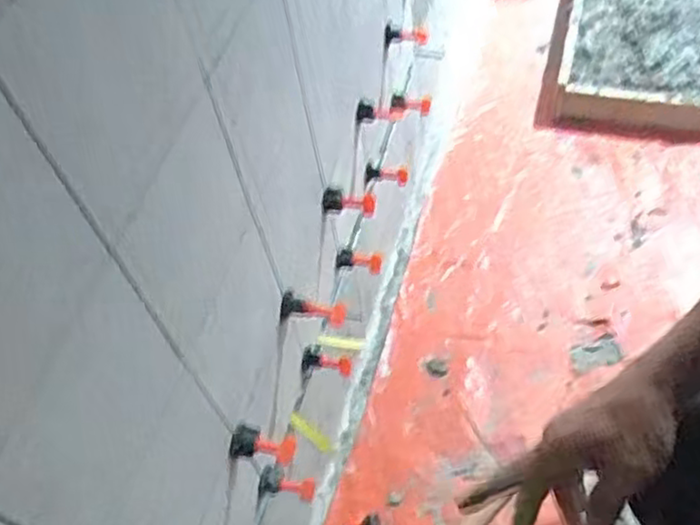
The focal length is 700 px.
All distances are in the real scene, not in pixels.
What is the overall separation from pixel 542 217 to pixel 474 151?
23.8 centimetres

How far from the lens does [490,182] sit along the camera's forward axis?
1525 millimetres

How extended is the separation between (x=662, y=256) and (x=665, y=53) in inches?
21.77

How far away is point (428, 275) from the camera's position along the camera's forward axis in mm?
1365

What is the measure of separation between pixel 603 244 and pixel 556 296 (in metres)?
0.168

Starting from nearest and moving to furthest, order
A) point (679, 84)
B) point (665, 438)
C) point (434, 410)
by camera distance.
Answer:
point (665, 438), point (434, 410), point (679, 84)

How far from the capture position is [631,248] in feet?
4.510

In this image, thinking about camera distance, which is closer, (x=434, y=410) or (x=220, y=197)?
(x=220, y=197)

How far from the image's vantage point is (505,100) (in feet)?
5.480

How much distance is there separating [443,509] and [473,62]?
1.045 metres

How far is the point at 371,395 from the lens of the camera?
1.244m

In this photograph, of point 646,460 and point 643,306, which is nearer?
point 646,460

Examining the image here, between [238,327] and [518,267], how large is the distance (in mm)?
842

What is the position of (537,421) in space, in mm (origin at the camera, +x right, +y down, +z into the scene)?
(318, 270, 1181)

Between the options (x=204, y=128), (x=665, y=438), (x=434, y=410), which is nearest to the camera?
(x=665, y=438)

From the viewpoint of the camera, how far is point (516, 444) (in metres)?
1.165

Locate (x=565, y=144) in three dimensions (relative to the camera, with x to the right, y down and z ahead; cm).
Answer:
(47.9, -26.1, 154.8)

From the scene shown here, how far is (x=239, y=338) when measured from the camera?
653 millimetres

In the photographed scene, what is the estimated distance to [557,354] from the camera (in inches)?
49.06

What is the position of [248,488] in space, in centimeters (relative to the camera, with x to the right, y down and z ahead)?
(-10.4, 23.1, 71.8)

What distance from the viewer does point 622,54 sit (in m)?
1.619

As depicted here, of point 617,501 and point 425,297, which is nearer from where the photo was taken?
point 617,501

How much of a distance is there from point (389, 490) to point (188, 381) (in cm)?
67.3
